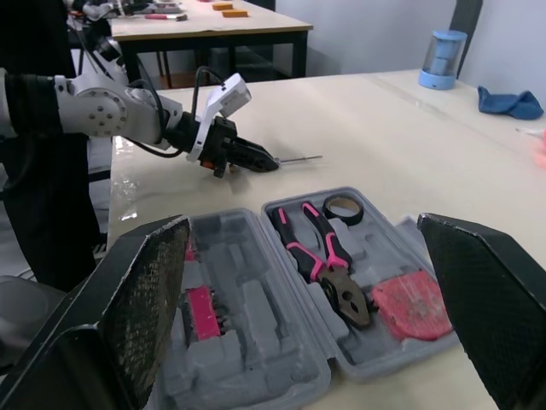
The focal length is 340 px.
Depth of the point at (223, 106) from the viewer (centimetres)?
around 39.8 centimetres
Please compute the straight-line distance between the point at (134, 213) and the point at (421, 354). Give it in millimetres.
around 313 millimetres
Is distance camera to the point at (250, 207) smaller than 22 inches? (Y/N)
Y
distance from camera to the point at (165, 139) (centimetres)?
around 40.4 centimetres
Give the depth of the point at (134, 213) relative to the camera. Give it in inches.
around 14.9 inches
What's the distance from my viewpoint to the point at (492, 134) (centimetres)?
around 58.4 centimetres
